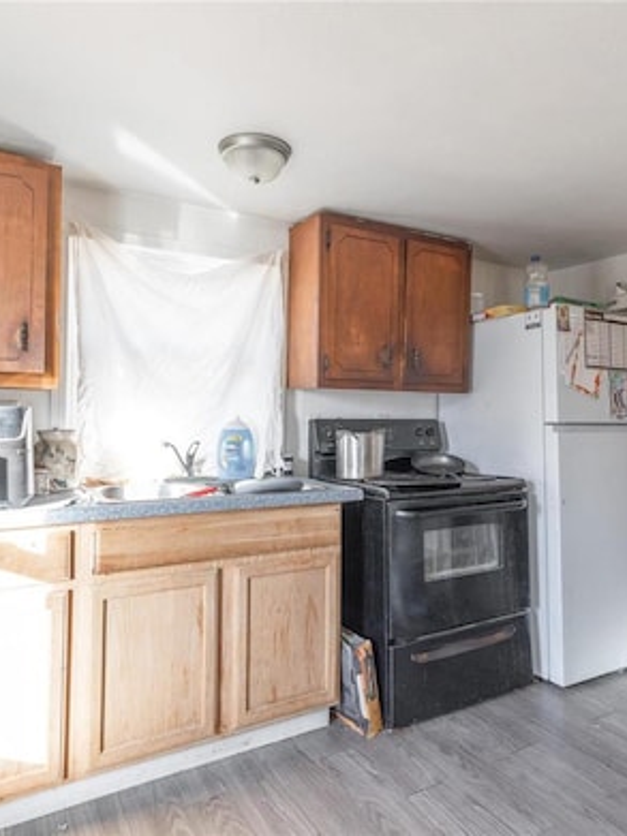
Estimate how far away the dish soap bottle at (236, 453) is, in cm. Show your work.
Opposite edges: (235, 417), (238, 481)
True span ≈ 27.5 cm
Apparent span = √((238 − 235)² + (481 − 417)²) = 64 px
Focal length ≈ 580 px
Distance = focal length × true span ÷ apparent span = 580 × 27.5 ÷ 64 = 249.2 cm
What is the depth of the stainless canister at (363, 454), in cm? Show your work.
Opposite edges: (360, 430), (360, 480)
True span ≈ 23.2 cm
Apparent span = 480 − 430 = 50 px
Distance = focal length × true span ÷ apparent span = 580 × 23.2 ÷ 50 = 269.1 cm
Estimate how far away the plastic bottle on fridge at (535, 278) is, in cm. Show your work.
Opposite edges: (537, 255), (537, 308)
True span ≈ 26.7 cm
Apparent span = 308 − 255 = 53 px
Distance = focal length × true span ÷ apparent span = 580 × 26.7 ÷ 53 = 292.2 cm
